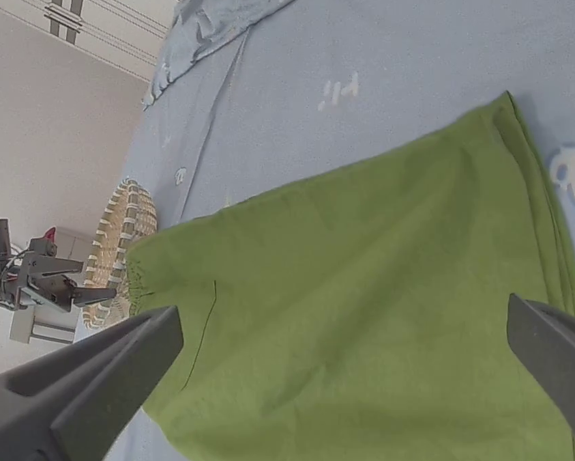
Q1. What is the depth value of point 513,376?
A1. 14.1 cm.

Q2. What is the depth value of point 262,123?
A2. 41.5 cm.

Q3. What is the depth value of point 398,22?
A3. 25.8 cm.

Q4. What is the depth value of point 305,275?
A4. 25.5 cm.

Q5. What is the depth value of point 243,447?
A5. 24.3 cm.

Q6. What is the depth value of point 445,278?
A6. 17.3 cm.

